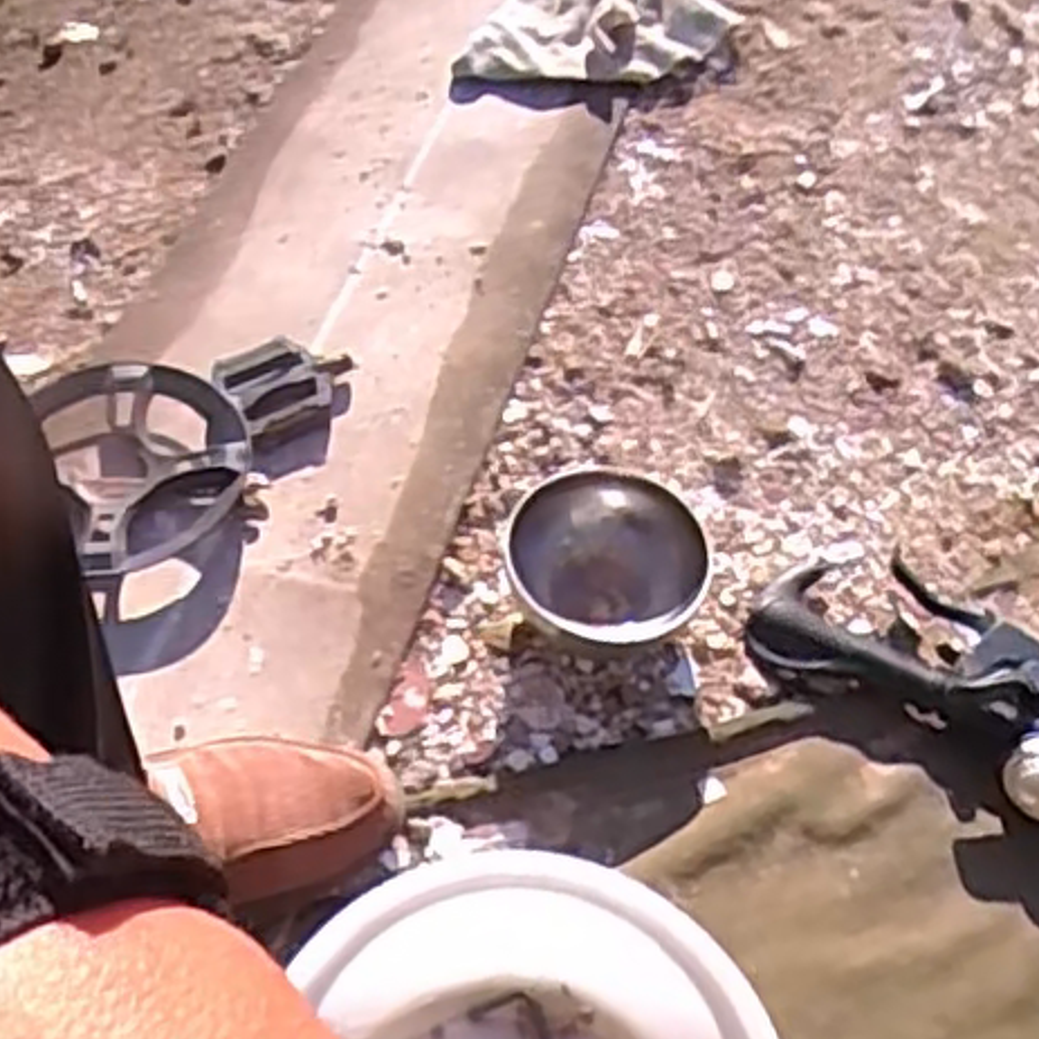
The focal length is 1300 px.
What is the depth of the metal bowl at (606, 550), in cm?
82.9
